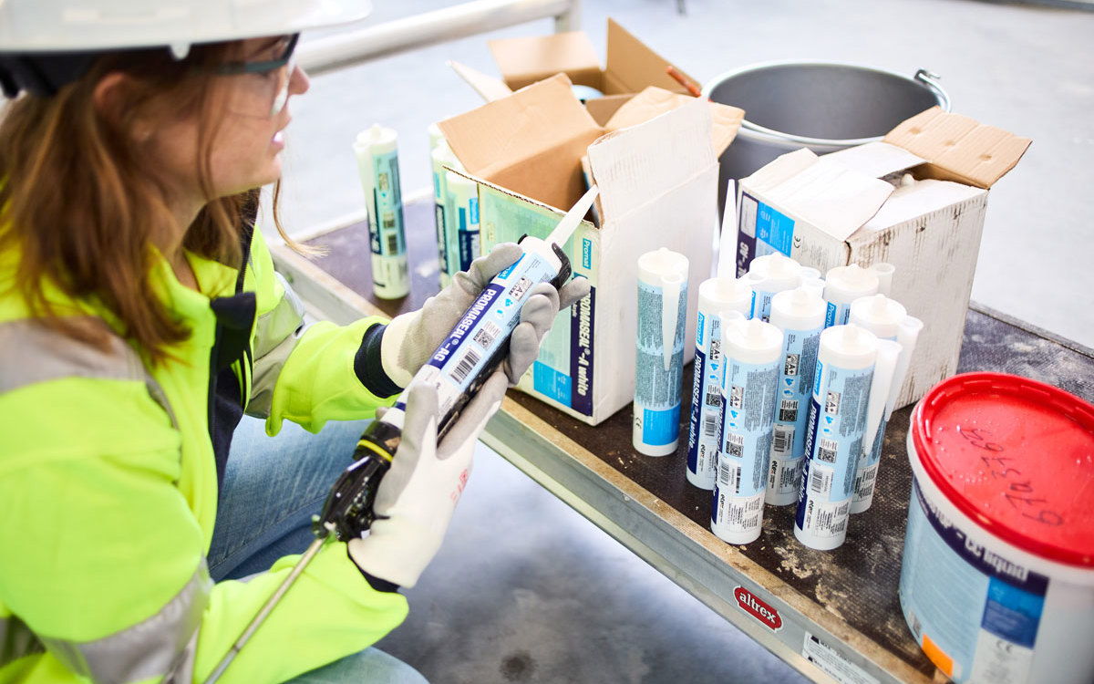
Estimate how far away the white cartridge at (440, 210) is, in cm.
154.2
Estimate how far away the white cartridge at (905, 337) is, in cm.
99.0
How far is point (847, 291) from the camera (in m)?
1.070
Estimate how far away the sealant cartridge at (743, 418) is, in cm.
99.7
